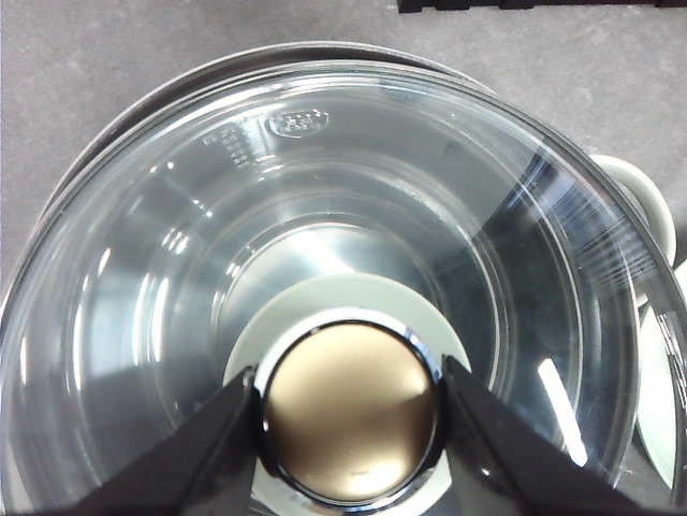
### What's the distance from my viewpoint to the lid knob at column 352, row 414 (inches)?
4.0 in.

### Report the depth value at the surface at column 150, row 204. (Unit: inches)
7.1 in.

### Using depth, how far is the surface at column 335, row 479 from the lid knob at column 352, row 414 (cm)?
1.4 cm.

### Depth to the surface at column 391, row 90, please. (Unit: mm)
179 mm.

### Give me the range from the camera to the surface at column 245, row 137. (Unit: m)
0.181 m.

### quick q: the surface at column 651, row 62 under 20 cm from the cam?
No.

